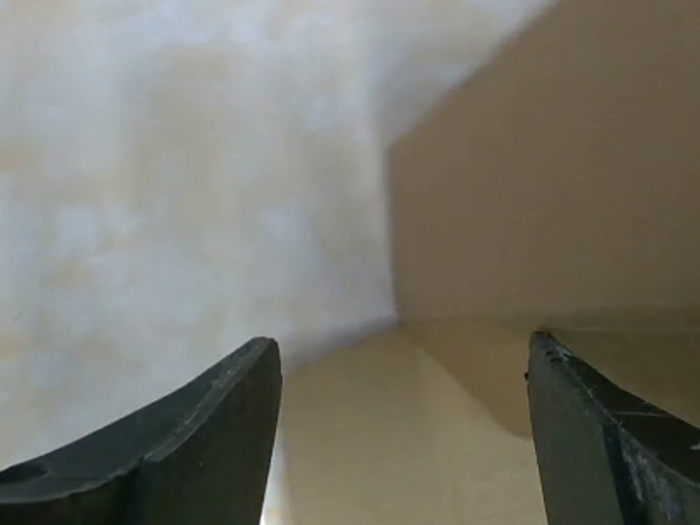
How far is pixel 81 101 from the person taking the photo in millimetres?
215

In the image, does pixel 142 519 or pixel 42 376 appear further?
pixel 42 376

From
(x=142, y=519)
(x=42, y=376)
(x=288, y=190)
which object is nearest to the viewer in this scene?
(x=142, y=519)

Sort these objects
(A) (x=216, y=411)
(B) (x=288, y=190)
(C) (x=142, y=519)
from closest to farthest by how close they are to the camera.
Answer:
1. (C) (x=142, y=519)
2. (A) (x=216, y=411)
3. (B) (x=288, y=190)

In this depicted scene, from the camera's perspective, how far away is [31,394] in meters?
0.205

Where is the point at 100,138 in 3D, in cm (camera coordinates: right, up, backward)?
(-7.9, 3.9, -21.5)

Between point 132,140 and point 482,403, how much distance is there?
0.492 feet

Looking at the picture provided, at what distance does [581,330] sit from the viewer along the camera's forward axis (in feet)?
0.453

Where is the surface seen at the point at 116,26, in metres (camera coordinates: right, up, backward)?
(-0.076, 0.077, -0.219)

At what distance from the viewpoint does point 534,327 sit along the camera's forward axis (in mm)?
156

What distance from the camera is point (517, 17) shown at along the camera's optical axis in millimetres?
254

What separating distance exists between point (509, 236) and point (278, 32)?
12.1 cm

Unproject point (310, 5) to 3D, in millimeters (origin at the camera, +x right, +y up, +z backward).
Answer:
(-14, 91, -235)

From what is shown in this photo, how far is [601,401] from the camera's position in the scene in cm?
9.9

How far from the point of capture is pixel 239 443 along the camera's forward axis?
11.6cm

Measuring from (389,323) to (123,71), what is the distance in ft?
0.399

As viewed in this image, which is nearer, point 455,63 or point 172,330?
point 172,330

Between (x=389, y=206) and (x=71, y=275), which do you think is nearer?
(x=71, y=275)

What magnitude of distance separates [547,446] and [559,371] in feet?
0.056

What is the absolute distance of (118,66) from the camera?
0.717ft

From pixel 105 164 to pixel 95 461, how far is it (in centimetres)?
15.2

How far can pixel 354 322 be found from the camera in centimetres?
22.9

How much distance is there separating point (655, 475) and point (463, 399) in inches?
6.50
